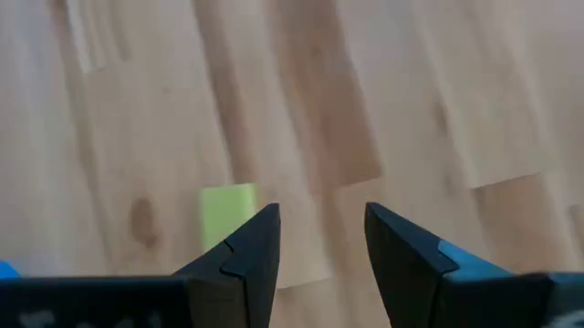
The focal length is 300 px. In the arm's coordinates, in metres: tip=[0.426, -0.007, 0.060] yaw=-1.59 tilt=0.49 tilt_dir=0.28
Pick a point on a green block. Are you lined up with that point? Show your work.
Green block: at (228, 214)
Spot straight below the gripper: (331, 207)
Error right in the image ≈ -0.057 m
Error up in the image ≈ -0.003 m
Image right, in the arm's axes = (cos(yaw), sin(yaw)) = (cos(-1.59), sin(-1.59)) = (-0.019, -1.000)
Image up, in the arm's axes = (-sin(yaw), cos(yaw)) = (1.000, -0.019)
Move = error right · image right + error up · image up = -0.057 · (-0.019, -1.000) + (-0.003) · (1.000, -0.019) = (-0.002, 0.057) m
Target = tip + move = (0.426, -0.007) + (-0.002, 0.057) = (0.424, 0.050) m
Length of the move = √((-0.002)² + 0.057²) = 0.057 m
Lined up (within 0.02 m)? 0.057 ≥ 0.02, so no
